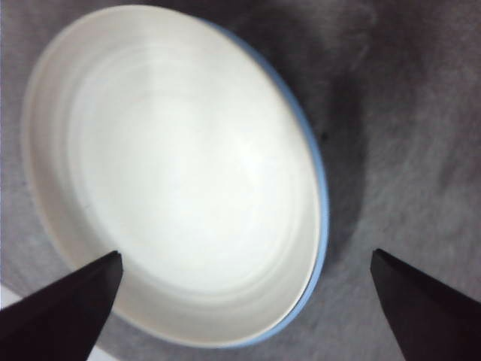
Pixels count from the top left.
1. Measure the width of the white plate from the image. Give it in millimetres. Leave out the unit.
212
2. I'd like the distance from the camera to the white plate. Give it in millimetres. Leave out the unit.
221
